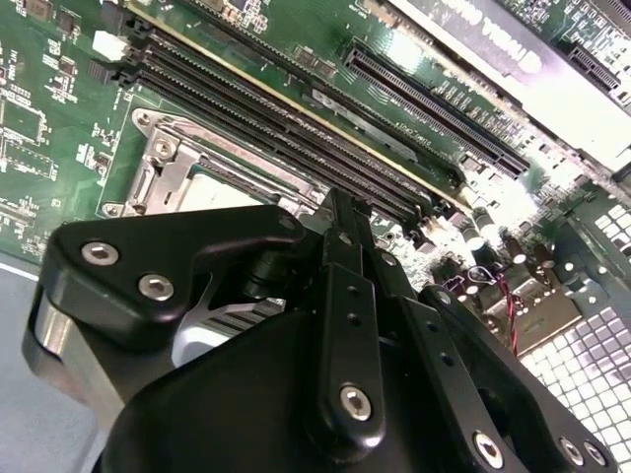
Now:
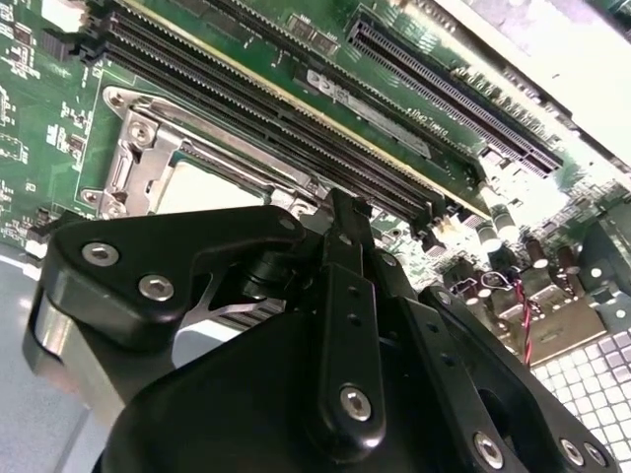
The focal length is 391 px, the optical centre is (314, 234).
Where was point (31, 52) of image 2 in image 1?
[71, 80]
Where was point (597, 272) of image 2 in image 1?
[570, 266]
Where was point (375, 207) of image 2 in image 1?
[370, 212]
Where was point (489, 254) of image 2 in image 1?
[473, 252]
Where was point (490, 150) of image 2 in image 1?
[468, 157]
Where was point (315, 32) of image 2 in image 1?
[317, 59]
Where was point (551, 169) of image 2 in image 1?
[520, 171]
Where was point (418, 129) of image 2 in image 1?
[406, 140]
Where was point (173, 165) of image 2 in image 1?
[190, 177]
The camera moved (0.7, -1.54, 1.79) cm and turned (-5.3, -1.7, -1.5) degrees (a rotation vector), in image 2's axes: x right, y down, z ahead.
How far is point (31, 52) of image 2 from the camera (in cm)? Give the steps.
In image 1: (71, 80)
Lens distortion: small
Without the rotation = (71, 80) rotated by (5.3, 1.7, 1.5) degrees = (82, 33)
Shift in x = 82 − 31 = 51 px
Pixels from centre = 82 − 314 = -232 px
Depth = (focal length × move right − pixels from centre × move ahead) ÷ shift = (391 × 0.7 − (-232) × 1.79) ÷ 51 = (273.7 − (-415.28)) ÷ 51 = 688.98 ÷ 51 = 13.5 cm
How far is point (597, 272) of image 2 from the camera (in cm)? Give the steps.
In image 1: (570, 266)
Lens distortion: small
Without the rotation = (570, 266) rotated by (5.3, 1.7, 1.5) degrees = (585, 237)
Shift in y = 237 − 272 = -35 px
Pixels from centre = 237 − 234 = 3 px
Depth = (focal length × move down − pixels from centre × move ahead) ÷ shift = (391 × (-1.54) − 3 × 1.79) ÷ (-35) = (-602.14 − 5.37) ÷ (-35) = -607.51 ÷ (-35) = 17.4 cm
